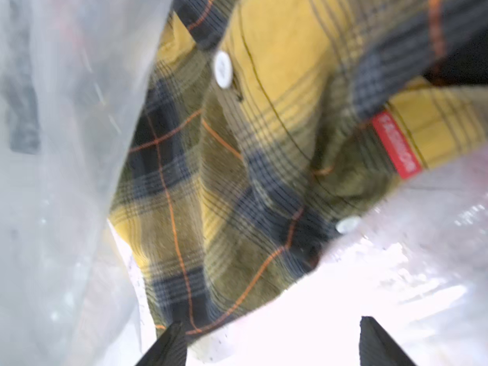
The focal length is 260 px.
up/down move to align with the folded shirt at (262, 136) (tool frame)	up 5.9 centimeters
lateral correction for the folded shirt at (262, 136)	left 0.3 centimeters
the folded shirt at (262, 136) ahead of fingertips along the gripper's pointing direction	3.1 centimeters
